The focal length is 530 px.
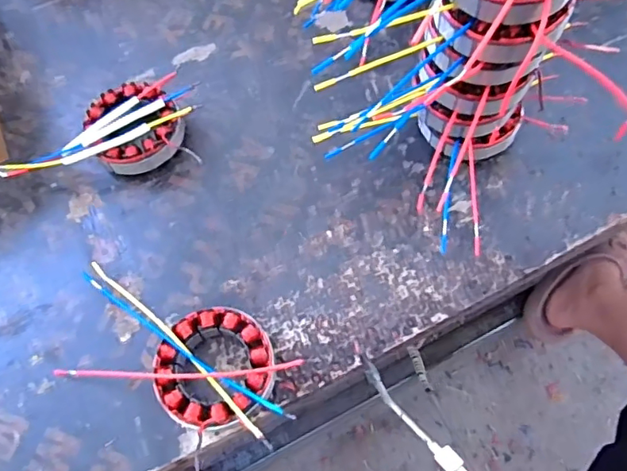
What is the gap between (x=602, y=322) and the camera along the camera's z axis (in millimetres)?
672

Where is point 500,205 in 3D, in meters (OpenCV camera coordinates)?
(0.161, -0.026, 0.453)

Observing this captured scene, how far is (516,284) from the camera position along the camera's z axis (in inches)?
16.54

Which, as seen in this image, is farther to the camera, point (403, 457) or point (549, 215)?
point (403, 457)

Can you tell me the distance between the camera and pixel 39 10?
23.42 inches

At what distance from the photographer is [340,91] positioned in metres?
0.52

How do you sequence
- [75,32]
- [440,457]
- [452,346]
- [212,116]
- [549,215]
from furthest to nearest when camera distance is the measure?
[452,346] → [75,32] → [212,116] → [549,215] → [440,457]

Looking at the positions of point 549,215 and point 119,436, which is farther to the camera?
point 549,215

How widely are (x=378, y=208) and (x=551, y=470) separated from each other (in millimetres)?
661

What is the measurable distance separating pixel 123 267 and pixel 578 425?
2.602 ft

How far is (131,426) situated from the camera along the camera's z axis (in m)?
0.40

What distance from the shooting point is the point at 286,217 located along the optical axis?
464 millimetres

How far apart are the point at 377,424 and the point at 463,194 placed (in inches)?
22.80

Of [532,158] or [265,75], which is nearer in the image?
[532,158]

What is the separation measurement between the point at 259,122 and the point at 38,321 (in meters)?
0.26

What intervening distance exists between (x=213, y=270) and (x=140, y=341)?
0.08 m

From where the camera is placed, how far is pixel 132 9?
0.59 metres

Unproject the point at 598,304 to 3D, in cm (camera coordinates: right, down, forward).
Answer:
(37.7, 9.1, 69.3)

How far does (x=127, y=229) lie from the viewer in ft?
1.54

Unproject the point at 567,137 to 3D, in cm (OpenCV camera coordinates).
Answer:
(22.8, -8.7, 47.1)

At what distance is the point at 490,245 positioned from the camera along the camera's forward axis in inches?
17.21

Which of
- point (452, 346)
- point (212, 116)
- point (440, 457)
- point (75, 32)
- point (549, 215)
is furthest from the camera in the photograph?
point (452, 346)

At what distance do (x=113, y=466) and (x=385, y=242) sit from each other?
0.27 meters
